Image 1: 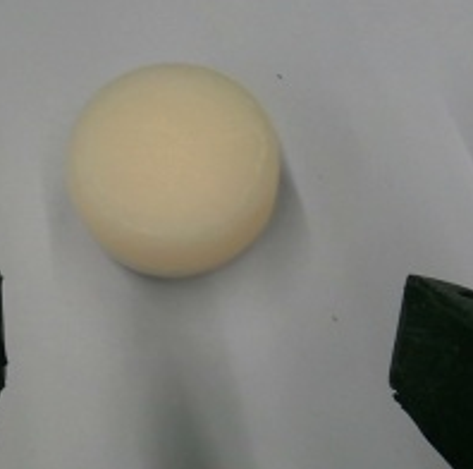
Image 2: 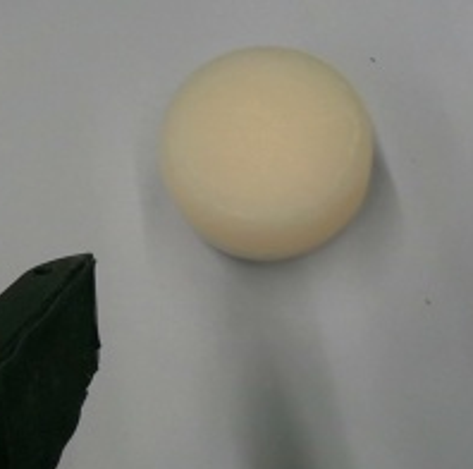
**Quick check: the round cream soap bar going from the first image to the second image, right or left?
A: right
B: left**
A: right

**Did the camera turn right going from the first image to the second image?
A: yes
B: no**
B: no

